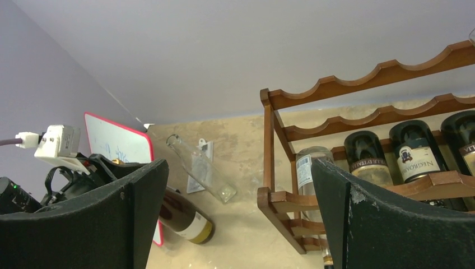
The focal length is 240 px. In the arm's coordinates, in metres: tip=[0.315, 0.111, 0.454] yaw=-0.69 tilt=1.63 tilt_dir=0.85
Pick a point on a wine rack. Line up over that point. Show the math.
Wine rack: at (442, 185)
Going straight down, the gripper lands: below the picture
Gap right in the picture ≈ 0.159 m
Gap up in the picture ≈ 0.047 m
Picture right, in the arm's axes = (cos(yaw), sin(yaw)) = (cos(-0.69), sin(-0.69)) = (0.771, -0.637)
Picture up, in the arm's axes = (-sin(yaw), cos(yaw)) = (0.637, 0.771)
Move = gap right × picture right + gap up × picture up = 0.159 × (0.771, -0.637) + 0.047 × (0.637, 0.771) = (0.153, -0.065) m
Goal = tip + move = (0.315, 0.111) + (0.153, -0.065) = (0.468, 0.046) m
Length of the move = √(0.153² + (-0.065)²) = 0.166 m
Lined up to begin with (within 0.02 m)? 0.166 ≥ 0.02, so no
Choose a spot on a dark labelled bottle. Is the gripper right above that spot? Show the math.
Dark labelled bottle: at (365, 153)
Going straight down, the gripper lands: below the picture
Gap right in the picture ≈ 0.129 m
Gap up in the picture ≈ 0.223 m
Picture right, in the arm's axes = (cos(yaw), sin(yaw)) = (cos(-0.69), sin(-0.69)) = (0.771, -0.637)
Picture up, in the arm's axes = (-sin(yaw), cos(yaw)) = (0.637, 0.771)
Move = gap right × picture right + gap up × picture up = 0.129 × (0.771, -0.637) + 0.223 × (0.637, 0.771) = (0.242, 0.090) m
Goal = tip + move = (0.315, 0.111) + (0.242, 0.090) = (0.557, 0.201) m
Length of the move = √(0.242² + 0.090²) = 0.258 m
Lined up (within 0.02 m)? 0.258 ≥ 0.02, so no
